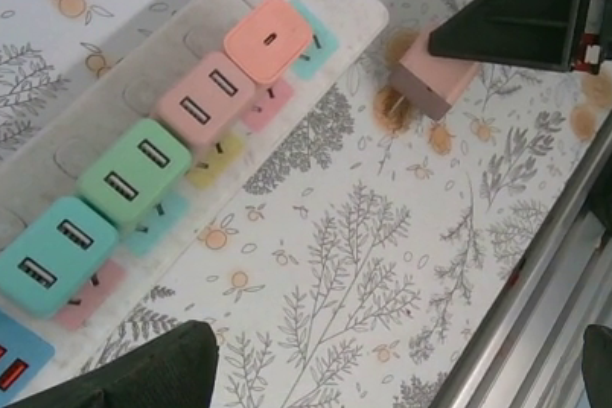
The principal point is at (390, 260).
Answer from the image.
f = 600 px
> Measured from the gripper fingertips, where does the teal plug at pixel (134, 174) sit? Use centimetres and the camera axes x right, y down, z forward, and give x, y, z.
(-9.8, -5.1, 7.5)
